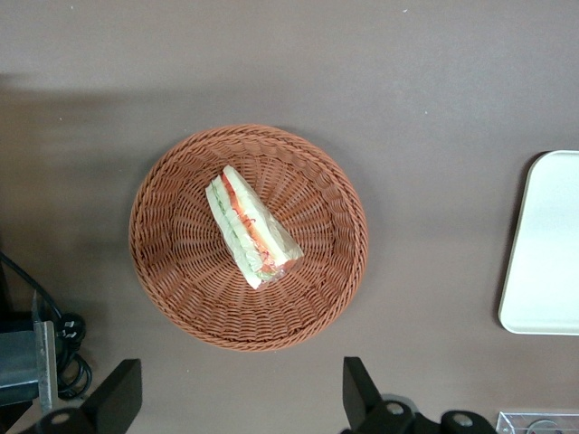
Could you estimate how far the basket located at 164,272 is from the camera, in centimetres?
46.4 cm

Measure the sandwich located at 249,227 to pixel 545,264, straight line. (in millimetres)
419 mm

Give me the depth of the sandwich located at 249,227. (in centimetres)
38.1 cm

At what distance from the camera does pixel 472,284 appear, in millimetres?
500 mm

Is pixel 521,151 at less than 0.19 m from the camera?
nope

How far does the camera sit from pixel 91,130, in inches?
17.7 in

